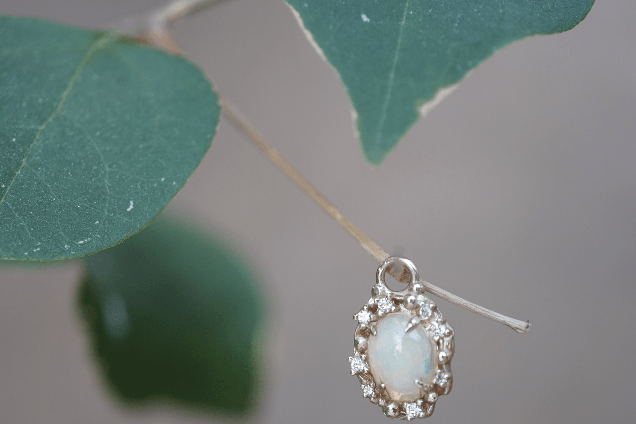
depth from camera for the pendant at (402, 347)
A rough figure will do.

10 cm

Between the spot at pixel (118, 170) and the white opal stone at (401, 357), what's the distance? A rough figure will do.

3 cm

What distance is the white opal stone from the camera at? A rough figure will do.

10 cm

Camera distance of the thin woody branch at (271, 152)? A rough figure will do.

11 cm

The spot at pixel (10, 116) is how far from the camera? A rough figure will do.

10 cm

I'd like to know the distance between the pendant at (402, 347) and the thin woody branch at (271, 152). A rough figure will do.

2 cm

Need depth of the spot at pixel (429, 33) from the camera. A rough figure will do.

9 cm

From this vantage point, how far off is the spot at pixel (118, 170)? A rough figure will do.

10 cm

